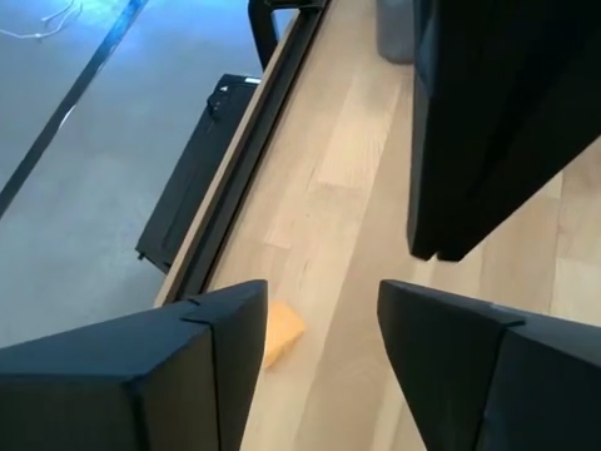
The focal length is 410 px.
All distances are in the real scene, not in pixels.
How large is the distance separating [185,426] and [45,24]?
2.437 m

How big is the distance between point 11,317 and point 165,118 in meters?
0.849

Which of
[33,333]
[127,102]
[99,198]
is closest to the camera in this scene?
[33,333]

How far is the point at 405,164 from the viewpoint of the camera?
34.9cm

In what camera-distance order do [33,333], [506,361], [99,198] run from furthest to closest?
[99,198] → [33,333] → [506,361]

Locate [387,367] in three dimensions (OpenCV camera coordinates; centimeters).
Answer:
(5.9, 9.7, 27.6)

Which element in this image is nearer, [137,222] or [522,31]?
[522,31]

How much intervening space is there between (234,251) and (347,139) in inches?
5.62

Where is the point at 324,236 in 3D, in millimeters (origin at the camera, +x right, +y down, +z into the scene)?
(19, 9, 327)

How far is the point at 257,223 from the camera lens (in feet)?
1.112

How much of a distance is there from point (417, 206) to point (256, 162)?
0.928 ft

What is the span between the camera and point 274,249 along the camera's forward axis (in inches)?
12.84

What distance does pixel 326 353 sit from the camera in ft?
0.934

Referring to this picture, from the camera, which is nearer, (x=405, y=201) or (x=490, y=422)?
(x=490, y=422)

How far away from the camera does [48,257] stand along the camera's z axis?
4.242 ft

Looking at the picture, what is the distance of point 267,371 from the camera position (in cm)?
28.3

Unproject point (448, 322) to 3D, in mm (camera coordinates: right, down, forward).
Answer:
(27, 18, 76)

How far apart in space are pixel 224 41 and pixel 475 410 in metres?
1.846

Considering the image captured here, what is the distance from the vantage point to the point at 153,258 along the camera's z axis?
29.10 inches

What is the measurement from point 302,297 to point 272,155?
5.37 inches

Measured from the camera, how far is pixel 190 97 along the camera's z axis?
5.143 feet

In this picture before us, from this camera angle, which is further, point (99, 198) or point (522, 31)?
point (99, 198)

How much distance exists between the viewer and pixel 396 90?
388 mm
